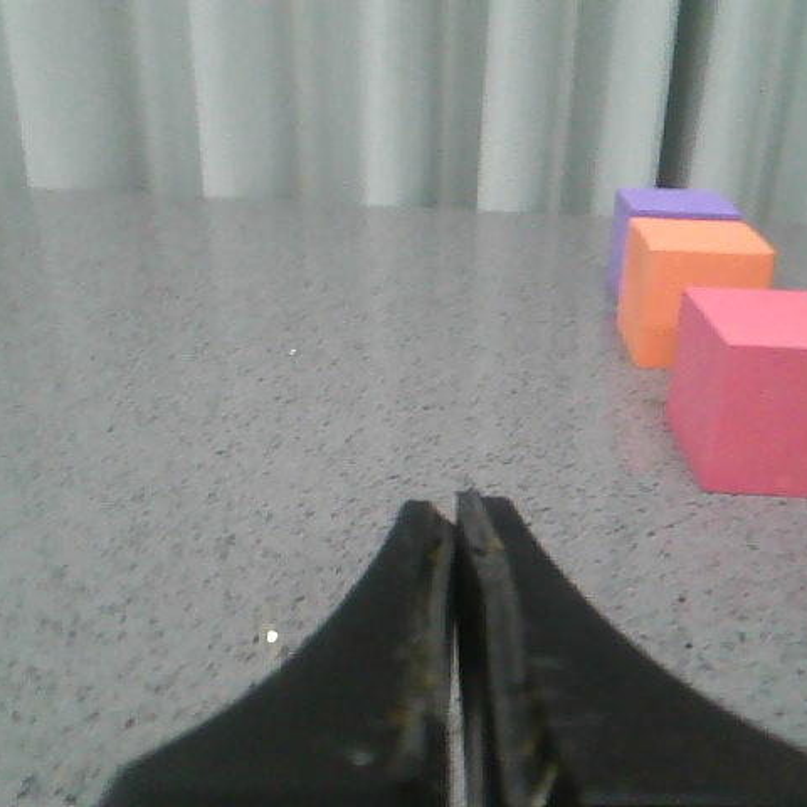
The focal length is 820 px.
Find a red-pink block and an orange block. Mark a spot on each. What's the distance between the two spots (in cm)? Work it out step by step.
Red-pink block: at (784, 377), depth ≈ 28.7 cm
Orange block: at (673, 253), depth ≈ 38.5 cm
Offset in the image plane ≈ 5.8 cm
Depth offset = 38.5 − 28.7 = 9.8 cm
Distance = √(offset in the image plane² + depth offset²) = √(5.8² + 9.8²) = 11.4 cm
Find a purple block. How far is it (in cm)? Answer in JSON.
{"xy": [658, 202], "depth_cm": 48.3}
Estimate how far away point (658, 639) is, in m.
0.234
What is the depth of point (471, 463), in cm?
31.7
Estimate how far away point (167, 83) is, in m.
0.696
